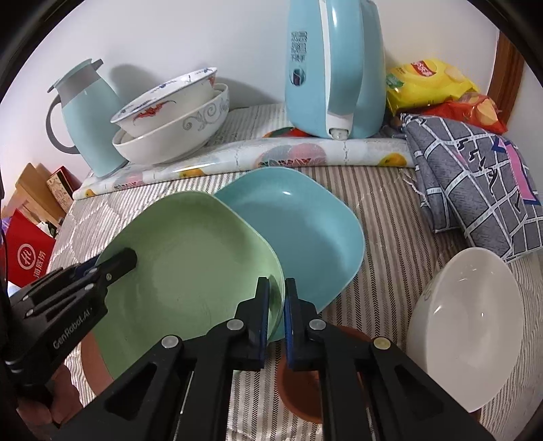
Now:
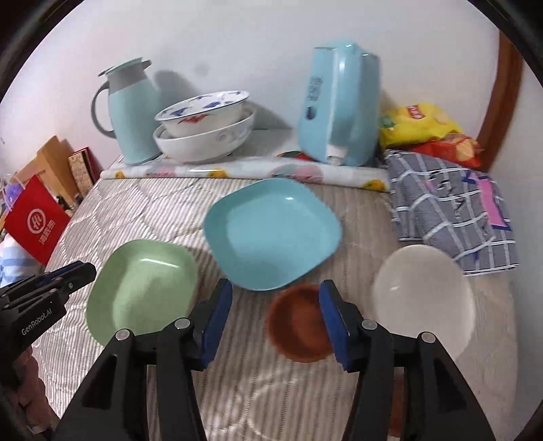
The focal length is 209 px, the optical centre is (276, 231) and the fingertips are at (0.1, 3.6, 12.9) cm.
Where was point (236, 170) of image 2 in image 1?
[212, 164]
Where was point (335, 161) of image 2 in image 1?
[339, 134]
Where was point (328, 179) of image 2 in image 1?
[333, 159]
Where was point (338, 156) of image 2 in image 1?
[342, 127]
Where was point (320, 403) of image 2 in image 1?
out of view
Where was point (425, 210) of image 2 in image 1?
[466, 194]
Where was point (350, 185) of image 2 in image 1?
[362, 163]
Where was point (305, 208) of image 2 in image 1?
[310, 203]
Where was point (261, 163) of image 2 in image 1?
[243, 149]
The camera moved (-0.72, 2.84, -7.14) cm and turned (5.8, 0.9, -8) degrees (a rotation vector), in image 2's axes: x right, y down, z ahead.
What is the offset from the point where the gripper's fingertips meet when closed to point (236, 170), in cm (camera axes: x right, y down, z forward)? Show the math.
Match in image 1: (212, 164)
Lens distortion: too large to triangulate
Depth by eye ≈ 31.4 cm
Right of the camera ≈ -6.2 cm
Down from the camera ≈ -9.5 cm
Offset = (right, down, depth) - fingertips = (-6.2, -9.5, 31.4) - (0.1, 3.6, 12.9) = (-6.3, -13.1, 18.5) cm
Between the fingers? no
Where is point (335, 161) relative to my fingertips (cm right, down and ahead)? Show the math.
Match in image 1: (339, 134)
Lens distortion: too large to triangulate
Depth by eye ≈ 30.1 cm
Right of the camera ≈ 9.2 cm
Down from the camera ≈ -10.8 cm
Offset = (right, down, depth) - fingertips = (9.2, -10.8, 30.1) - (0.1, 3.6, 12.9) = (9.1, -14.4, 17.2) cm
Between the fingers? no
